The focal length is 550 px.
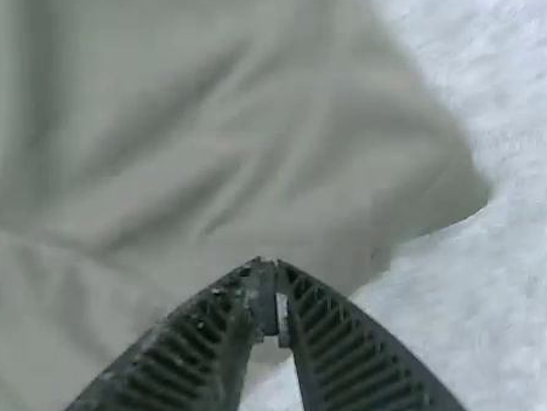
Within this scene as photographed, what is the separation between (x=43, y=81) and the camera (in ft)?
0.622

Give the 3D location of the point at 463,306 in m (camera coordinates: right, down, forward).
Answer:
(0.090, 0.048, 0.258)

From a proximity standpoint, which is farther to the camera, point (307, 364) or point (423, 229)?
point (423, 229)

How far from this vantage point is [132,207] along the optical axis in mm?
206

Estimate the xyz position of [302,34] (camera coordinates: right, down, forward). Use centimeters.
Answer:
(1.1, -6.5, 21.1)

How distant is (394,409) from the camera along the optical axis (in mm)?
87

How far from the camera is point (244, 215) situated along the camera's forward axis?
8.62 inches

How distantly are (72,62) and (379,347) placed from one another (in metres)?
0.146

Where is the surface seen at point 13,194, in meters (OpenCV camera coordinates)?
(-0.090, -0.004, 0.195)

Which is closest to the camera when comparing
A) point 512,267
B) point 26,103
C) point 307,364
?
point 307,364

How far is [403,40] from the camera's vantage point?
22.2 centimetres

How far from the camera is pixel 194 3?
0.199 metres

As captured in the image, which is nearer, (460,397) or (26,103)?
(26,103)

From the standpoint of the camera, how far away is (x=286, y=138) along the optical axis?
0.217m

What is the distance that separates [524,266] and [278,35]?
0.529 feet

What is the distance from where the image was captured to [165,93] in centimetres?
20.1

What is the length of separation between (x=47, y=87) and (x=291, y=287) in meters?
0.120

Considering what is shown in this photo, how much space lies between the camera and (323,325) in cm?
11.0

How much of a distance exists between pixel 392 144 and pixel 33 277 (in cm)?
14.9

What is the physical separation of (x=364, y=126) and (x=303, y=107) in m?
0.027

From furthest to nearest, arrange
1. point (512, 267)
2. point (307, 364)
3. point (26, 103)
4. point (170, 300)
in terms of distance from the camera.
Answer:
point (512, 267)
point (170, 300)
point (26, 103)
point (307, 364)

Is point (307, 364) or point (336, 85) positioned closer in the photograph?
point (307, 364)

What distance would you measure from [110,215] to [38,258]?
3.0 cm
